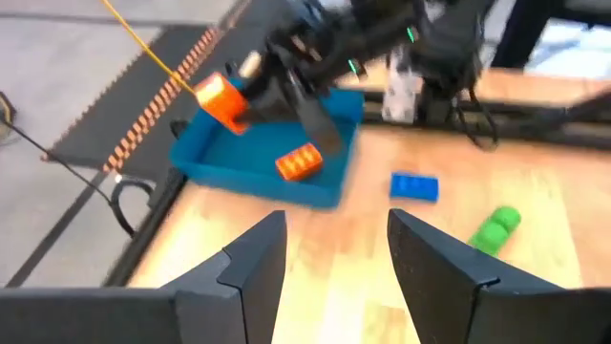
Would shifting the green block near (506, 216) a little to the left in the picture bring it closer to the orange brick near (300, 163) there?
(A) yes (B) no
A
If you trim the photo inward from its right edge, which gets cut off first, the green block near (506, 216) or the orange brick near (300, 163)?
(A) the orange brick (B) the green block
B
